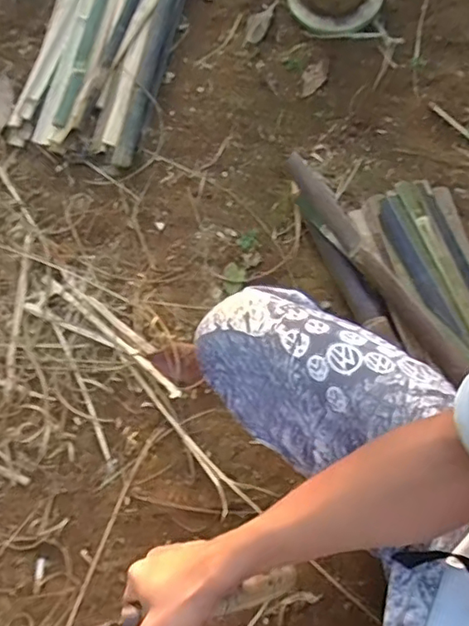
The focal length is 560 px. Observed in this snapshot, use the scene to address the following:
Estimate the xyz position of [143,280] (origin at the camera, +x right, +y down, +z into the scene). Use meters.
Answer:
(-0.154, -0.056, 0.949)

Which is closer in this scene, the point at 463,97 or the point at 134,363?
the point at 134,363

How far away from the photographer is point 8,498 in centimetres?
84.7

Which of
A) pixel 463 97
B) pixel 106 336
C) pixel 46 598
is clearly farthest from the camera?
pixel 463 97

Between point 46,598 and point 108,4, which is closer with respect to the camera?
point 46,598

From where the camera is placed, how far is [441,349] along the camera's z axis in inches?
32.31

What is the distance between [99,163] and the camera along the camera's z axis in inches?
41.89

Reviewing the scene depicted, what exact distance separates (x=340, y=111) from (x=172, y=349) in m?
0.574

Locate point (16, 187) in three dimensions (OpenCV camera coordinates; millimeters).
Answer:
(-421, -243, 1074)

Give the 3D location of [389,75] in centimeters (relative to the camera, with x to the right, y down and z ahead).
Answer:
(31.8, -48.6, 111.5)

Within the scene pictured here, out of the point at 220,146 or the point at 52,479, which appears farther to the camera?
the point at 220,146

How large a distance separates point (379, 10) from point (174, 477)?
103.3 centimetres

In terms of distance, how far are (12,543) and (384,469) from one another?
24.52 inches

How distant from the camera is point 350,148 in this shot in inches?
40.19

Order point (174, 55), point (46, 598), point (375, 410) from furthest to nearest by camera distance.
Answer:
1. point (174, 55)
2. point (46, 598)
3. point (375, 410)

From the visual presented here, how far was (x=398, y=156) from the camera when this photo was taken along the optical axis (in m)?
1.002

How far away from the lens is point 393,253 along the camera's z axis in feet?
2.915

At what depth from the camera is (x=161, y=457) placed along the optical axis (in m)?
0.847

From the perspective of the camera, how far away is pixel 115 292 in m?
0.955

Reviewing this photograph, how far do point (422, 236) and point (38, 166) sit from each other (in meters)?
0.733

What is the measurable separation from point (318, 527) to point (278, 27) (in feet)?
3.475

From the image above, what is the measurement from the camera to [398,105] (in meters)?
1.056

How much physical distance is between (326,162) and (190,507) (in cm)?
63.5
